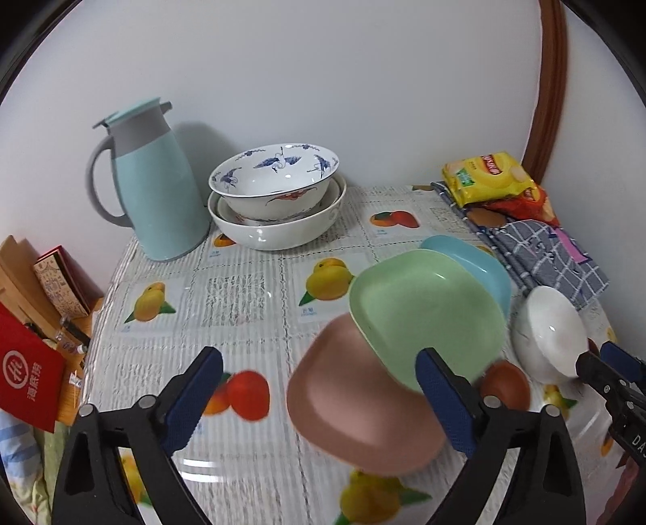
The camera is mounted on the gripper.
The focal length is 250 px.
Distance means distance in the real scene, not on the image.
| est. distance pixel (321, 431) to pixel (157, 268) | 321 mm. |
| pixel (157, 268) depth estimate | 323 mm. |
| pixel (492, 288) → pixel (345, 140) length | 344 mm. |
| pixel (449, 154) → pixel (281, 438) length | 583 mm. |
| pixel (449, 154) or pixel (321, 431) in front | Pixel (321, 431). |
